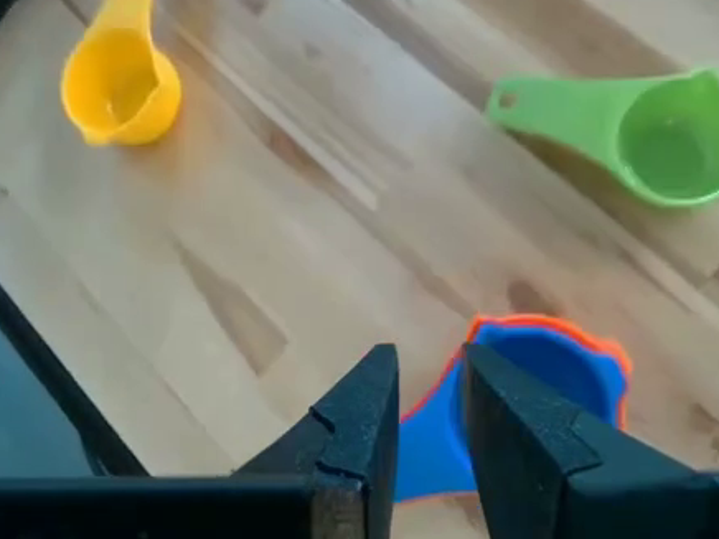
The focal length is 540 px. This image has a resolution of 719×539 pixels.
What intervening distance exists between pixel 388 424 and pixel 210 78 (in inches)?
13.96

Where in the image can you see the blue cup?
(540, 371)

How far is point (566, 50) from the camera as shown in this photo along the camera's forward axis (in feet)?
1.011

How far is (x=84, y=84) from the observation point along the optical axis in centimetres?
36.5

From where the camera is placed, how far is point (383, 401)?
3.04 inches

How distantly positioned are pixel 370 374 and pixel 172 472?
1.040 feet

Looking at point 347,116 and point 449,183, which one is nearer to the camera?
point 449,183

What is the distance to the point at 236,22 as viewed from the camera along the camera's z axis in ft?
1.226

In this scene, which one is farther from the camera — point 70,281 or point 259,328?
point 70,281

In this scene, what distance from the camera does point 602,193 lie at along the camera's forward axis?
295 mm

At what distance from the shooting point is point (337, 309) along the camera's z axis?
0.333 metres

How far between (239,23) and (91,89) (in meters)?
0.110

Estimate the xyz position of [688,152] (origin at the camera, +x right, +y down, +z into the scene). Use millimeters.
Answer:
(178, -63, 280)

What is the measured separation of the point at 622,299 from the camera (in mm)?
287

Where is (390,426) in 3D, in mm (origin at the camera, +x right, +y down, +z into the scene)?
(4, 22, 76)

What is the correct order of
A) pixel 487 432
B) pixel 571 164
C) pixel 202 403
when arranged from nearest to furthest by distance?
pixel 487 432 < pixel 571 164 < pixel 202 403

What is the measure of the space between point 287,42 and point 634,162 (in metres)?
0.231

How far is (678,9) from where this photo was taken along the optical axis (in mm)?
292
